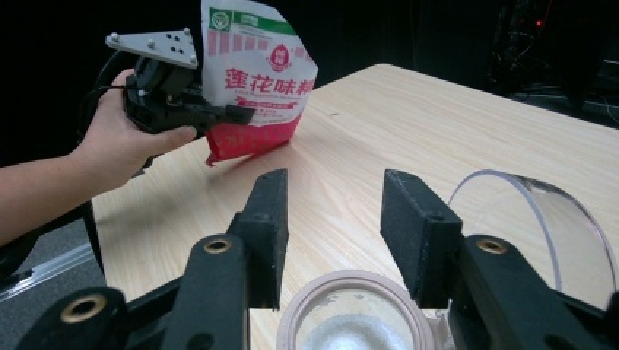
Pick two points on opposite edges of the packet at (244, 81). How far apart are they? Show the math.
True span ~ 13.4 cm
Opposite edges: (203, 83), (314, 80)
Apparent span = sqrt((314 - 203)**2 + (83 - 80)**2) = 111 px
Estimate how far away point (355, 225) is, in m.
0.340
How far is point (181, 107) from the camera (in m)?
0.316
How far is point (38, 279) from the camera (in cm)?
112.4
